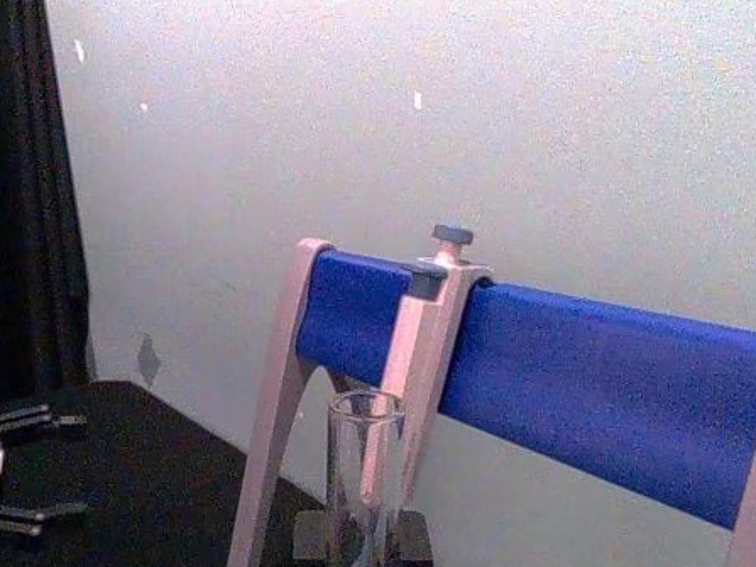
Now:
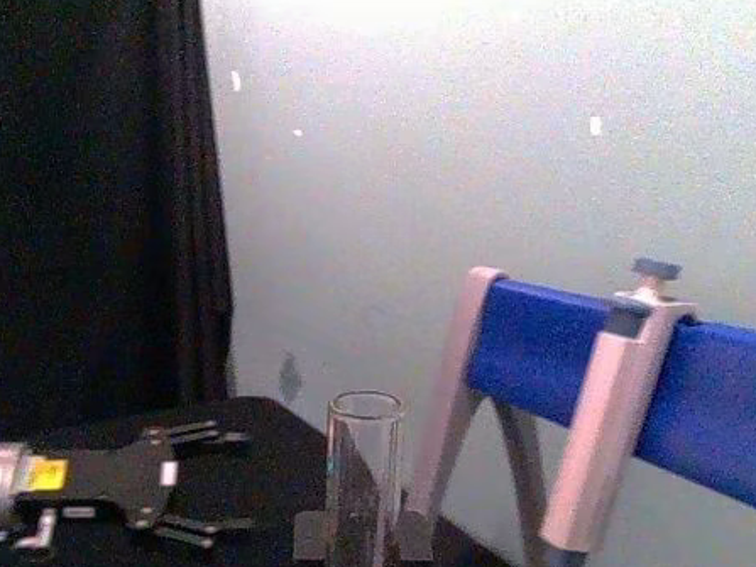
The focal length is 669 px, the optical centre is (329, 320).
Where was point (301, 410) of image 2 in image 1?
[161, 392]
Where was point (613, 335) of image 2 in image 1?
[414, 299]
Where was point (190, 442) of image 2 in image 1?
[20, 428]
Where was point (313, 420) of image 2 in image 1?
[174, 403]
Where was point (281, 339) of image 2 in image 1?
[139, 322]
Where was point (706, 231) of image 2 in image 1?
[514, 200]
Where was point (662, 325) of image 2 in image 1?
[458, 288]
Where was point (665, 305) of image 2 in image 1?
[461, 268]
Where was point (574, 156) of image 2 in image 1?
[400, 131]
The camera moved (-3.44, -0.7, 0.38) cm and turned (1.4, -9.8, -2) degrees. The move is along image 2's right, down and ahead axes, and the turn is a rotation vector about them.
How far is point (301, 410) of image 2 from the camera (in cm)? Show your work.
In image 1: (161, 392)
Lens distortion: small
Without the rotation = (161, 392) rotated by (-1.4, 9.8, 2) degrees = (276, 403)
Parallax in x = 276 − 301 = -25 px
Pixels from centre = 276 − 329 = -53 px
Depth = (focal length × move right − pixels from centre × move ahead) ÷ parallax = (669 × (-3.44) − (-53) × 0.38) ÷ (-25) = (-2301.36 − (-20.14)) ÷ (-25) = -2281.22 ÷ (-25) = 91.2 cm
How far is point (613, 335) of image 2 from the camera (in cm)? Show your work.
In image 1: (414, 299)
Lens distortion: small
Without the rotation = (414, 299) rotated by (-1.4, 9.8, 2) degrees = (534, 320)
Parallax in x = 534 − 613 = -79 px
Pixels from centre = 534 − 329 = 205 px
Depth = (focal length × move right − pixels from centre × move ahead) ÷ parallax = (669 × (-3.44) − 205 × 0.38) ÷ (-79) = (-2301.36 − 77.9) ÷ (-79) = -2379.26 ÷ (-79) = 30.1 cm
